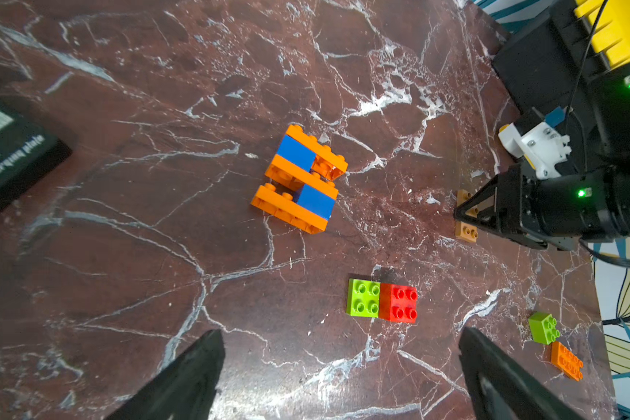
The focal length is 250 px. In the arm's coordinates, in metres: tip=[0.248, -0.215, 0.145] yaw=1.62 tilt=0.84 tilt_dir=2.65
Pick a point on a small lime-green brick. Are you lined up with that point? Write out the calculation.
Small lime-green brick: pixel (364, 291)
Where the gripper would land, going straight down: (261, 297)
Error right in the image ≈ 0.094 m
Error up in the image ≈ 0.000 m
Image right, in the arm's axes = (cos(yaw), sin(yaw)) = (cos(1.62), sin(1.62)) = (-0.049, 0.999)
Image up, in the arm's axes = (-sin(yaw), cos(yaw)) = (-0.999, -0.049)
Move = error right × image right + error up × image up = 0.094 × (-0.049, 0.999) + 0.000 × (-0.999, -0.049) = (-0.005, 0.094) m
Goal = tip + move = (0.248, -0.215) + (-0.005, 0.094) = (0.243, -0.121) m
Length of the move = √((-0.005)² + 0.094²) = 0.094 m
Lined up (within 0.02 m)? 0.094 ≥ 0.02, so no
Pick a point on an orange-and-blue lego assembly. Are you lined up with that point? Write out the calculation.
Orange-and-blue lego assembly: pixel (303, 161)
Where the gripper would land, going straight down: (261, 297)
Error right in the image ≈ 0.021 m
Error up in the image ≈ 0.107 m
Image right, in the arm's axes = (cos(yaw), sin(yaw)) = (cos(1.62), sin(1.62)) = (-0.049, 0.999)
Image up, in the arm's axes = (-sin(yaw), cos(yaw)) = (-0.999, -0.049)
Move = error right × image right + error up × image up = 0.021 × (-0.049, 0.999) + 0.107 × (-0.999, -0.049) = (-0.108, 0.016) m
Goal = tip + move = (0.248, -0.215) + (-0.108, 0.016) = (0.140, -0.199) m
Length of the move = √((-0.108)² + 0.016²) = 0.109 m
Lined up (within 0.02 m)? 0.109 ≥ 0.02, so no
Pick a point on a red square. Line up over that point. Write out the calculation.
Red square: pixel (398, 297)
Where the gripper would land, going straight down: (261, 297)
Error right in the image ≈ 0.119 m
Error up in the image ≈ -0.005 m
Image right, in the arm's axes = (cos(yaw), sin(yaw)) = (cos(1.62), sin(1.62)) = (-0.049, 0.999)
Image up, in the arm's axes = (-sin(yaw), cos(yaw)) = (-0.999, -0.049)
Move = error right × image right + error up × image up = 0.119 × (-0.049, 0.999) + (-0.005) × (-0.999, -0.049) = (-0.001, 0.119) m
Goal = tip + move = (0.248, -0.215) + (-0.001, 0.119) = (0.247, -0.096) m
Length of the move = √((-0.001)² + 0.119²) = 0.119 m
Lined up to begin with (within 0.02 m)? 0.119 ≥ 0.02, so no
